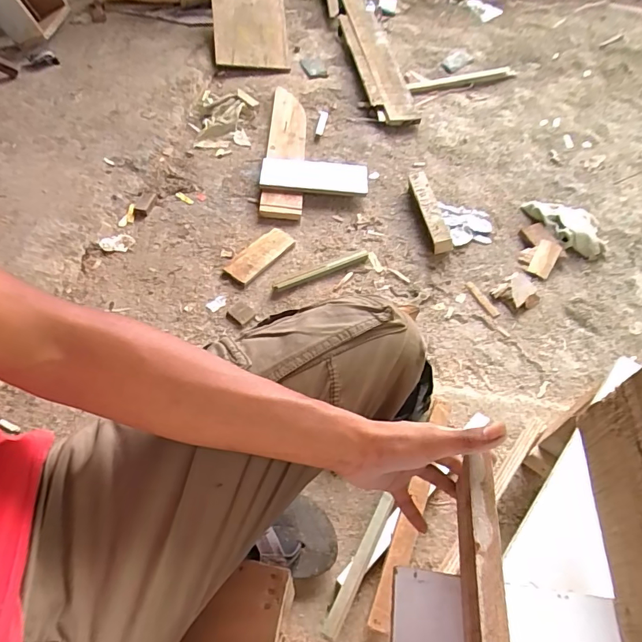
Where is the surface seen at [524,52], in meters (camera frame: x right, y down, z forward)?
(0.742, -0.978, 1.615)

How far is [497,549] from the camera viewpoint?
312 millimetres

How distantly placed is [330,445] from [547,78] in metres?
1.671

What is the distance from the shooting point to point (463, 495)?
434 mm

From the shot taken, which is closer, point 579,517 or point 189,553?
point 189,553

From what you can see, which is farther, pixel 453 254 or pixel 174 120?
pixel 174 120

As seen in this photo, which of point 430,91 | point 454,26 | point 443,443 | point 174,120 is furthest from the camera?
point 454,26

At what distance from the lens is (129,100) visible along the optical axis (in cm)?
124.2

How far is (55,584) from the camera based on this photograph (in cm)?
31.6

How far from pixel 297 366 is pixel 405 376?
114 mm

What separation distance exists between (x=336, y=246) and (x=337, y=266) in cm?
6.4

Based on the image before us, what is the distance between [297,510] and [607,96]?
5.377 feet

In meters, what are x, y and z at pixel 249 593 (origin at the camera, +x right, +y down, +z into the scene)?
(-0.071, 0.271, 0.440)

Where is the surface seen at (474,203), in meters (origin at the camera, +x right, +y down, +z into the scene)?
(0.390, -0.298, 1.121)

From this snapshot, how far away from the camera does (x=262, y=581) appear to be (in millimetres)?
445

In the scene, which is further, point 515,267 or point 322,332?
point 515,267

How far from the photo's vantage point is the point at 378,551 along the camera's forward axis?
644mm

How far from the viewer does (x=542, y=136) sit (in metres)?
1.325

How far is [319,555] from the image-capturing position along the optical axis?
0.627 meters

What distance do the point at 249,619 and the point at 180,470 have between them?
0.185m

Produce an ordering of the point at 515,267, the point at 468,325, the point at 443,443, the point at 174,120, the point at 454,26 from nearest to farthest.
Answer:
the point at 443,443
the point at 468,325
the point at 515,267
the point at 174,120
the point at 454,26

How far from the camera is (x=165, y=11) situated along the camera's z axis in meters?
1.570

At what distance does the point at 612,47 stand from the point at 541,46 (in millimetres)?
282
